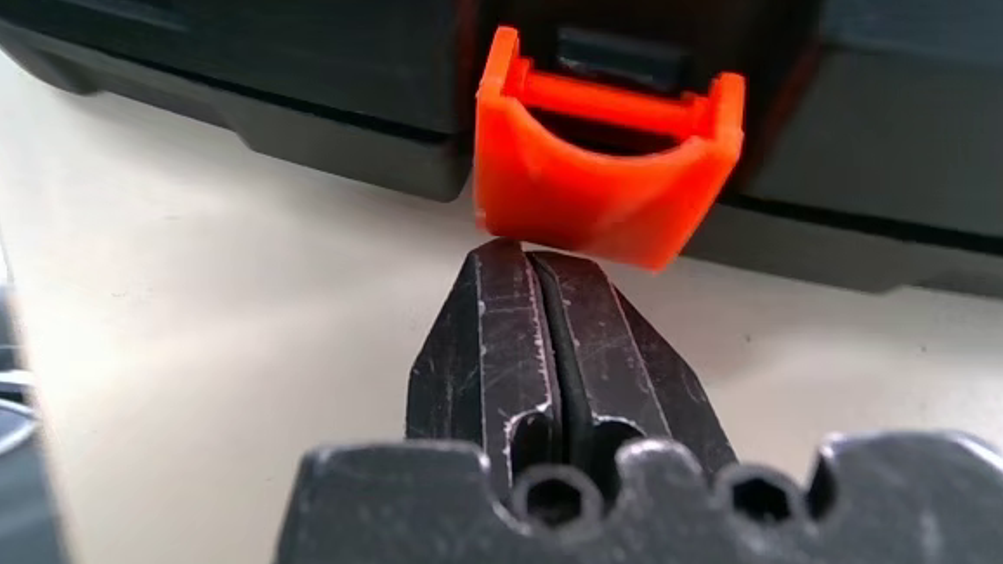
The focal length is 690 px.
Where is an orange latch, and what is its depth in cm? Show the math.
Location: (609, 163)
Endpoints: (476, 127), (726, 178)
Size in the image = sqrt((726 - 476)^2 + (178 - 127)^2) = 255 px
True size: about 2.7 cm
Distance from the camera = focal length * true size / size in the image = 690 * 2.7 / 255 = 7.3 cm
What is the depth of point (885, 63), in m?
0.066
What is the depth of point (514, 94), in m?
0.076
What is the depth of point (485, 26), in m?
0.076
